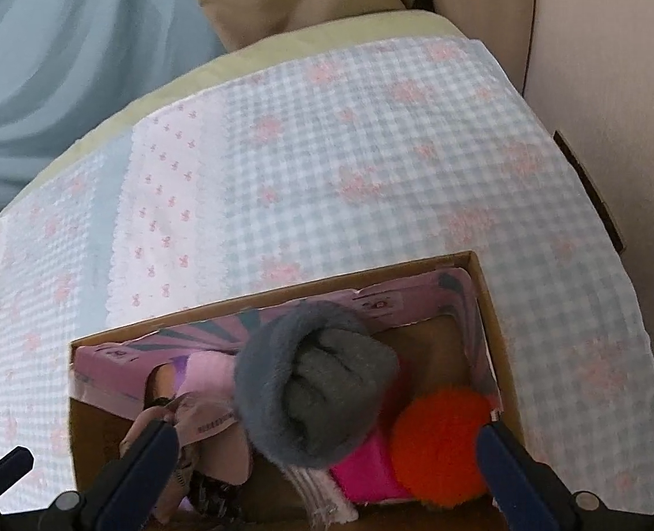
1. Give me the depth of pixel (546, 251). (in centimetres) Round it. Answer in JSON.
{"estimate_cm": 26}
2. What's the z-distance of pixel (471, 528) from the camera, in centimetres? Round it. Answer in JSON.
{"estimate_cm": 15}
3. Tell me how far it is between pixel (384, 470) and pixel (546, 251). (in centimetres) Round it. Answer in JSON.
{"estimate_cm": 22}
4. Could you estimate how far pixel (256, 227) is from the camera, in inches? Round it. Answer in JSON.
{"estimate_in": 14}
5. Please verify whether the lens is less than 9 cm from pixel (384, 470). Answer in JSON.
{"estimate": false}
